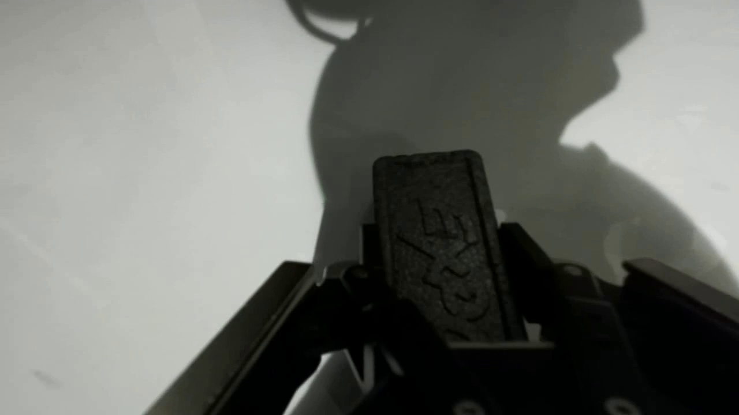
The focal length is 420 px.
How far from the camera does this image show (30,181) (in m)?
0.252

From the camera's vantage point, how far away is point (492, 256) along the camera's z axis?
14.6cm

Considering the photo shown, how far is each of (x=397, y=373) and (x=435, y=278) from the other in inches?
2.48

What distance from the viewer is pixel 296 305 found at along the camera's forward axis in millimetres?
108

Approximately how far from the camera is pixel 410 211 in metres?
0.159

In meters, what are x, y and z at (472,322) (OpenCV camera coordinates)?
(0.034, 0.037, 0.136)

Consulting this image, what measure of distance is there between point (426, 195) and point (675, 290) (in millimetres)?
82

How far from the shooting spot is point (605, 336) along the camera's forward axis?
0.297 ft

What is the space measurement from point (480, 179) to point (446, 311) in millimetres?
54

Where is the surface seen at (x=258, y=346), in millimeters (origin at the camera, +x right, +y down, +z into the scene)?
(-24, 30, 92)

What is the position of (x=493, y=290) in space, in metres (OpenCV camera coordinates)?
(0.042, 0.027, 0.140)

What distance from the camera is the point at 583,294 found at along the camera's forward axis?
0.112m

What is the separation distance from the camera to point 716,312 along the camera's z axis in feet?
0.343

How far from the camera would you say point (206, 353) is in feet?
0.296

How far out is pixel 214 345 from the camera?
93 mm
